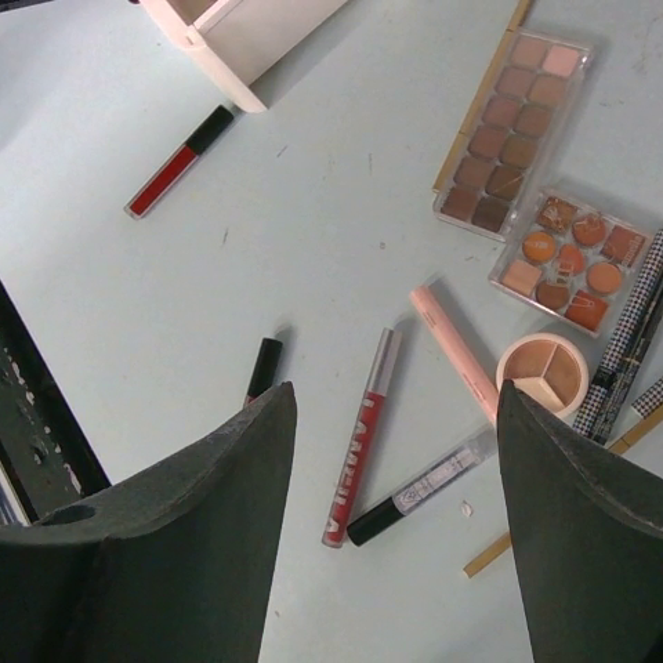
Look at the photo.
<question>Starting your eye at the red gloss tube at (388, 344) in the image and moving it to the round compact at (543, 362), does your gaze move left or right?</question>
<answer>right</answer>
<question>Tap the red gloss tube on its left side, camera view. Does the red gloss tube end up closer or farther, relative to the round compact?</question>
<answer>closer</answer>
